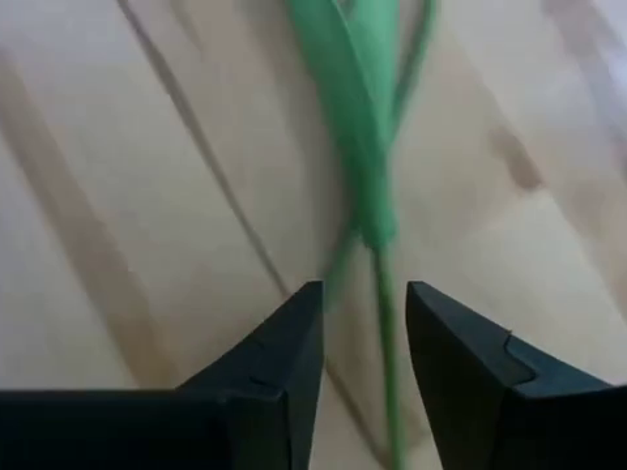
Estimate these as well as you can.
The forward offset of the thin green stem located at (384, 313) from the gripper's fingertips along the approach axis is 0.7cm.
